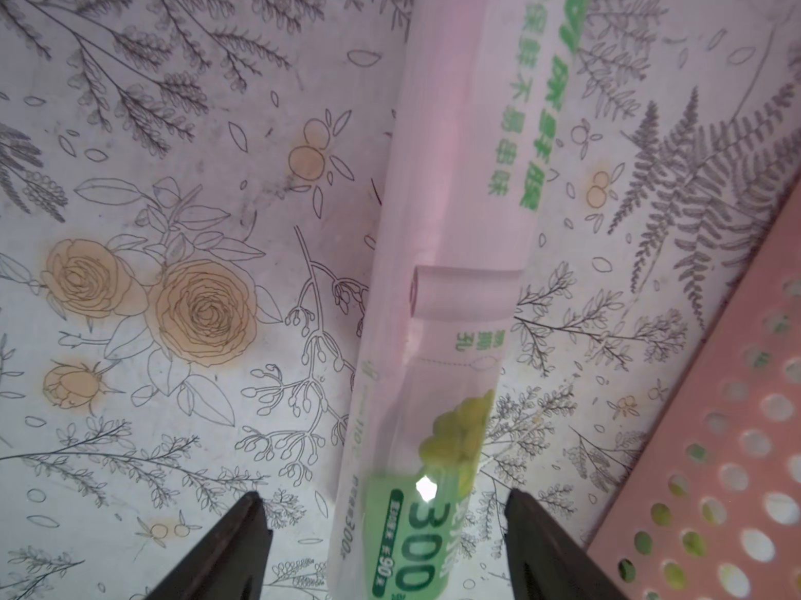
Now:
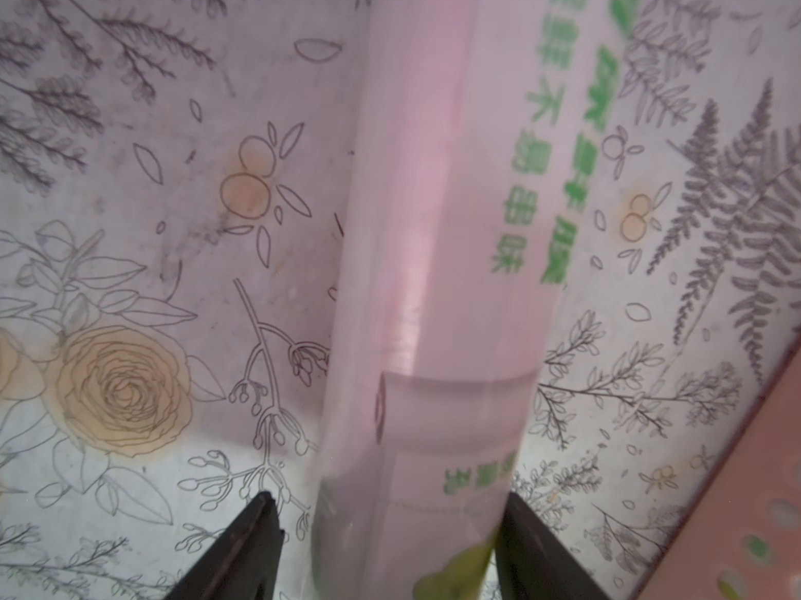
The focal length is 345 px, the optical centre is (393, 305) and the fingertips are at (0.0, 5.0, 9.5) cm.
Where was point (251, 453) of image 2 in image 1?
[299, 368]
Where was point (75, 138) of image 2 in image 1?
[188, 117]
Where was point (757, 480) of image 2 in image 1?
[698, 401]
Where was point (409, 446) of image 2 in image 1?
[433, 315]
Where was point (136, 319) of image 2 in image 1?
[220, 255]
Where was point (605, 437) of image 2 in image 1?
[579, 368]
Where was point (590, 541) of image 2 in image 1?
[569, 460]
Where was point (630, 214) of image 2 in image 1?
[593, 186]
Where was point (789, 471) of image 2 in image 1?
[721, 390]
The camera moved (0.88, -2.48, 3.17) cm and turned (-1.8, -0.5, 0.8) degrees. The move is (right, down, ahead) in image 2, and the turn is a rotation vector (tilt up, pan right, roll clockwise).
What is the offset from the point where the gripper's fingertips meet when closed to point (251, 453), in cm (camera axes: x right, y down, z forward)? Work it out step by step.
Match in image 1: (299, 368)
Lens distortion: small
Corrected for the turn = (299, 368) rotated by (1.8, 0.5, -0.8) degrees = (304, 358)
Parallax in y = 358 - 453 = -95 px
Pixels from centre = 358 - 305 = 53 px
Depth = (focal length * move down - pixels from centre * move ahead) / parallax = (345 * (-2.48) - 53 * 3.17) / (-95) = (-855.6 - 168.01) / (-95) = -1023.61 / (-95) = 10.8 cm
Right of the camera: about -4.4 cm
Down from the camera: about 4.3 cm
From the fingertips = (right, down, depth) - fingertips = (-4.4, 4.3, 10.8) - (0.0, 5.0, 9.5) = (-4.4, -0.7, 1.3) cm
Between the fingers? maybe
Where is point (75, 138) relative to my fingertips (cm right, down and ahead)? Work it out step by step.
Match in image 1: (188, 117)
Lens distortion: small
Corrected for the turn = (188, 117) rotated by (1.8, 0.5, -0.8) degrees = (186, 107)
Parallax in x = 186 - 75 = 111 px
Pixels from centre = 186 - 393 = -207 px
Depth = (focal length * move right - pixels from centre * move ahead) / parallax = (345 * 0.88 - (-207) * 3.17) / 111 = (303.6 - (-656.19)) / 111 = 959.79 / 111 = 8.6 cm
Right of the camera: about -8.0 cm
Down from the camera: about -3.9 cm
From the fingertips = (right, down, depth) - fingertips = (-8.0, -3.9, 8.6) - (0.0, 5.0, 9.5) = (-8.0, -8.9, -0.9) cm
Between the fingers? no
